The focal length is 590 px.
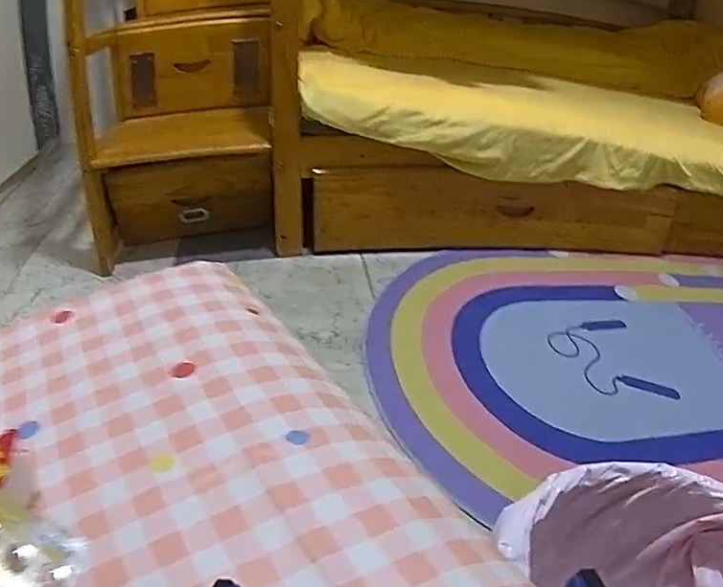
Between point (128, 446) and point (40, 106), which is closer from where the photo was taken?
point (128, 446)

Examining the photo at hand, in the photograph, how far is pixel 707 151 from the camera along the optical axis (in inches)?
53.17

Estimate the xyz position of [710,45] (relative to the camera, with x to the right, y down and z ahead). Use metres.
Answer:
(1.478, -1.223, 2.160)

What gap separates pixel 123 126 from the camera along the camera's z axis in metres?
1.428

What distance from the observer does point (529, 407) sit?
931 mm

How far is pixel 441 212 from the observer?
1.356 m

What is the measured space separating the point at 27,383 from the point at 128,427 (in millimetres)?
93

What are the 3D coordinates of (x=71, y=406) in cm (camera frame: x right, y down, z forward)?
(-16.5, 5.5, 30.3)

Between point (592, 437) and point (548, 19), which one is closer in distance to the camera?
point (592, 437)

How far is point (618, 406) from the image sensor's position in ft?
3.082

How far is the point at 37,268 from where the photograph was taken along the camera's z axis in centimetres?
140.5

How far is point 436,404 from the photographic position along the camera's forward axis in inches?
36.77

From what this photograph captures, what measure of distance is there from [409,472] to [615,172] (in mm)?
1253

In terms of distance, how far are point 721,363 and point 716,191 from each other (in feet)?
1.820

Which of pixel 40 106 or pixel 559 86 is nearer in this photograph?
pixel 559 86

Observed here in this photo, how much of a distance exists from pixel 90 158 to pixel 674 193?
1405 mm

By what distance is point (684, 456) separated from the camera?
0.837 meters

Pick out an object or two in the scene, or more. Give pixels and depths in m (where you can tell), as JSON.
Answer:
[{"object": "striped rug", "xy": [637, 384], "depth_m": 0.996}, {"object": "clear wrapper", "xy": [18, 575]}, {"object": "pink checked tablecloth", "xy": [234, 489], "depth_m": 0.253}]
